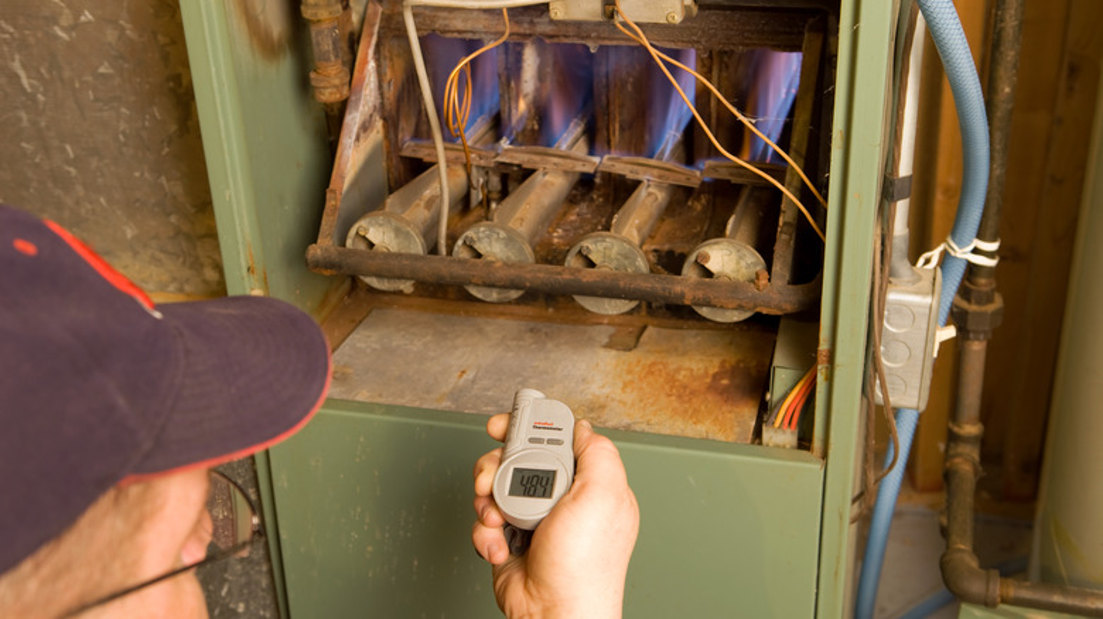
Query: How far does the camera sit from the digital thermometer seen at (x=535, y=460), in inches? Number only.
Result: 45.4
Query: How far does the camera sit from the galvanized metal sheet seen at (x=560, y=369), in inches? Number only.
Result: 55.5
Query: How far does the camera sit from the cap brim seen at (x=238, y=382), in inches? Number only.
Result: 37.3
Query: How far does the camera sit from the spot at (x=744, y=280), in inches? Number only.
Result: 50.6
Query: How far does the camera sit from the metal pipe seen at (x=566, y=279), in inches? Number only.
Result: 51.2
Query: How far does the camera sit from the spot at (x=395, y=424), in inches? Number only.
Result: 53.0
